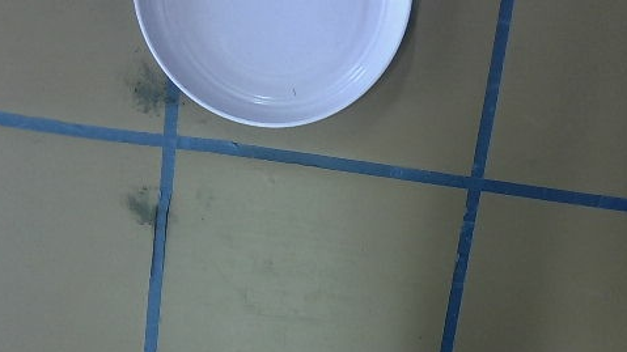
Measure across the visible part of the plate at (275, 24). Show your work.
Actual size ≈ 18.9 cm
Opposite edges: (140, 26), (405, 26)
Size in the image = 405 - 140 = 265 px
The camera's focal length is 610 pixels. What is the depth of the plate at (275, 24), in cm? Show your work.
Depth = focal length * actual size / size in the image = 610 * 18.9 / 265 = 43.5 cm
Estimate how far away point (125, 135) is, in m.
0.472
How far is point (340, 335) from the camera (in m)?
0.495
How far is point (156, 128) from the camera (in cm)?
47.0
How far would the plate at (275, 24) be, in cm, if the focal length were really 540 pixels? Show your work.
Depth = focal length * actual size / size in the image = 540 * 18.9 / 265 = 38.5 cm
